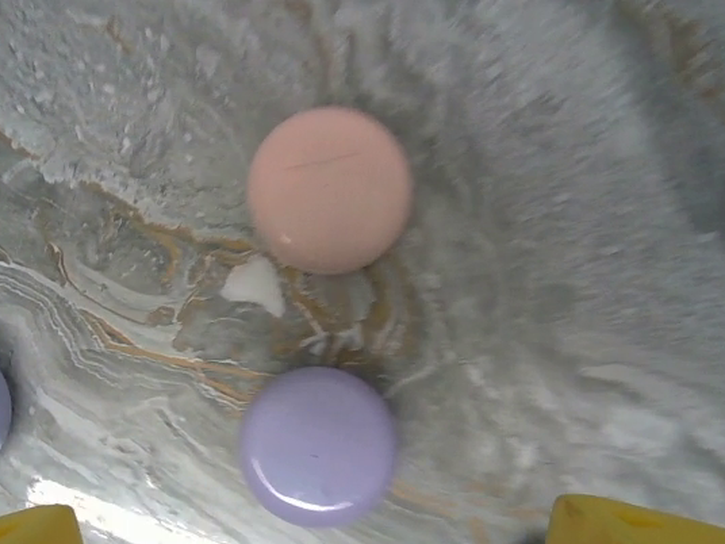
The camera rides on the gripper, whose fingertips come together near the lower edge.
Measure how far the pink case at x=329, y=190 is from the gripper's fingertips. Answer in centimeters. Round it.
Answer:
approximately 10 centimetres
Depth reading at the lilac case at x=317, y=444 in centimeters? Round it.
Answer:
approximately 16 centimetres
